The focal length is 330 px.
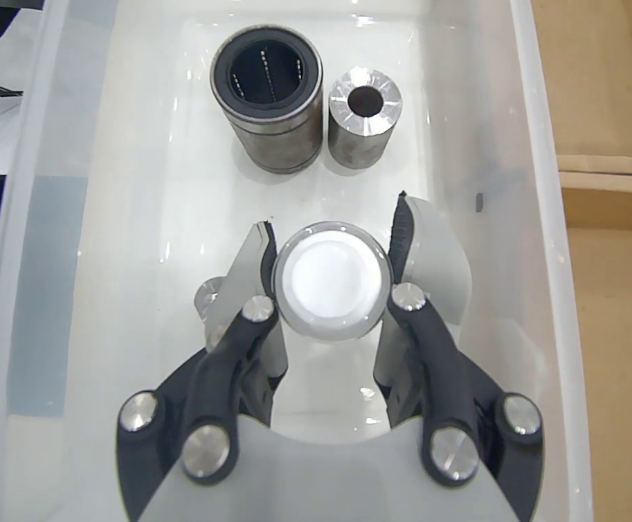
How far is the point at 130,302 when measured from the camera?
0.204 m

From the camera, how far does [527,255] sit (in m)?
0.119

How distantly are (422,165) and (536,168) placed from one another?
0.344ft

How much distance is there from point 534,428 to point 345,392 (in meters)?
0.146

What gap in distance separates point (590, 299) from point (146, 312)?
275mm

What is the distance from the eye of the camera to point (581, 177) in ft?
0.448

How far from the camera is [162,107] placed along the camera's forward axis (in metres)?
0.218

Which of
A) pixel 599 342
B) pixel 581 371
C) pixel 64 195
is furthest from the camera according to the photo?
pixel 599 342

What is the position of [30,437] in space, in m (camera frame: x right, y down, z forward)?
(-0.100, 0.062, 0.123)

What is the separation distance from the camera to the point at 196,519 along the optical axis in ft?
0.182

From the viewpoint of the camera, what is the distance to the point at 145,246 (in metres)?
0.210

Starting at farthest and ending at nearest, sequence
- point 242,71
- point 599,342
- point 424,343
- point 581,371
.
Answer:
point 599,342
point 242,71
point 581,371
point 424,343

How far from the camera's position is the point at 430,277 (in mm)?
101

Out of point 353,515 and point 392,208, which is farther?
point 392,208

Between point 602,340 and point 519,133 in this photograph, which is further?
point 602,340

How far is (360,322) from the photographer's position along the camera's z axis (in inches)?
4.03

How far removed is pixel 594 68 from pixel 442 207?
6.50 inches

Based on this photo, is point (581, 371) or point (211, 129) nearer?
point (581, 371)

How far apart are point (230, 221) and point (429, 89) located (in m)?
0.161

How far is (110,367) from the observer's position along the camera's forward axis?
186mm

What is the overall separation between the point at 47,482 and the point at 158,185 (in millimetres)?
154

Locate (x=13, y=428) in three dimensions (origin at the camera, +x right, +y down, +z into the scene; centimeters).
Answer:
(-10.0, 5.5, 11.6)

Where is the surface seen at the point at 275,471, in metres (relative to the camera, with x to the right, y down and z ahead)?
(-0.007, 0.036, 0.060)
